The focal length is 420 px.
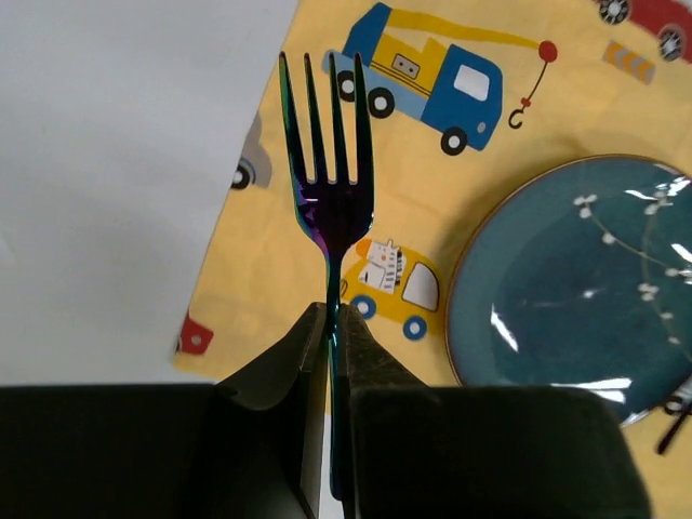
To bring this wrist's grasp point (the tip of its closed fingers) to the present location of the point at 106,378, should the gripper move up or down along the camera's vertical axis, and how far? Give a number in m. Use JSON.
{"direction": "down", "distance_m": 0.067}

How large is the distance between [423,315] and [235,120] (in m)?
0.184

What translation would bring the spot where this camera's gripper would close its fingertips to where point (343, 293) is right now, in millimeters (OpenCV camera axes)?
(2, 3, 144)

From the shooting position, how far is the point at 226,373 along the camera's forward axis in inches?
12.36

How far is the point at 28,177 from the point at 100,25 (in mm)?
105

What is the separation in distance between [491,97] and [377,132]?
7.7cm

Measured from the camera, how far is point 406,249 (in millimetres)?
294

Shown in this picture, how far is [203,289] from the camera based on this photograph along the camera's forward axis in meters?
0.295

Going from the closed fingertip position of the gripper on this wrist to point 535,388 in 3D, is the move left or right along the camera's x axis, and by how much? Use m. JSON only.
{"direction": "right", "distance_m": 0.021}

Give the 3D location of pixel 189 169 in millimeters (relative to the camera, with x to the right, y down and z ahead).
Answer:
(-104, -63, 274)

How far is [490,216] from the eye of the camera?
0.272 meters

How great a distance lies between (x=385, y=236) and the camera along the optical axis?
291mm

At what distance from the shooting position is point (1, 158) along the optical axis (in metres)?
0.262

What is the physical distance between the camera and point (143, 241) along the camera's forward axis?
0.283 meters

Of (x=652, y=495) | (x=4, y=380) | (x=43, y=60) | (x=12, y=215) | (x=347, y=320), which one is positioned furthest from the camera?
(x=652, y=495)

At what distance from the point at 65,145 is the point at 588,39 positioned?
1.123ft

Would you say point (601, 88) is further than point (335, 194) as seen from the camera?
Yes

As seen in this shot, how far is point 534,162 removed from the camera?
28.8 centimetres

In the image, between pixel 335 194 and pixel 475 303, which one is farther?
pixel 475 303

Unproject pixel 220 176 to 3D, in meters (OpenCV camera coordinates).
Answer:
(-0.085, -0.058, 0.277)

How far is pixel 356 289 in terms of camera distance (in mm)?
294

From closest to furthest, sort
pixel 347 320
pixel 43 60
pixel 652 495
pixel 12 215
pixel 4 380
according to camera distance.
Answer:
pixel 347 320 → pixel 43 60 → pixel 12 215 → pixel 4 380 → pixel 652 495

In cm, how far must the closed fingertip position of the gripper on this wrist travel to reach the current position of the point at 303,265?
14.8

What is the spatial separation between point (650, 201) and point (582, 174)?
60mm

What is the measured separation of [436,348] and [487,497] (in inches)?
11.56

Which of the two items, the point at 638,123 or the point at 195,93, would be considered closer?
the point at 195,93

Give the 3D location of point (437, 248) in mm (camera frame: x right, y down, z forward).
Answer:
(62, -12, 297)
